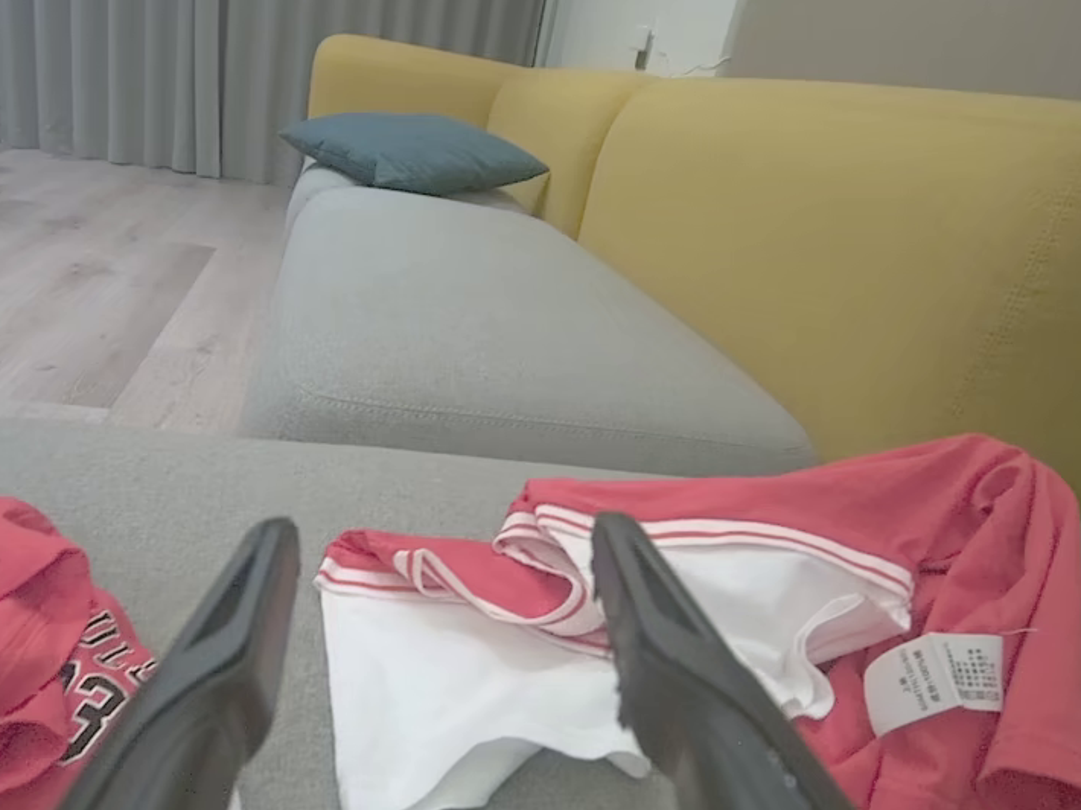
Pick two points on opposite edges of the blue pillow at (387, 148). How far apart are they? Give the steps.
True span ~ 65.3 cm
Endpoints: (280, 133), (547, 171)
Span in the image = sqrt((547 - 280)**2 + (171 - 133)**2) = 270 px
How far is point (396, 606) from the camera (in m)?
0.31
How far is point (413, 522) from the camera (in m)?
0.39
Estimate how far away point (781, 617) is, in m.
0.30
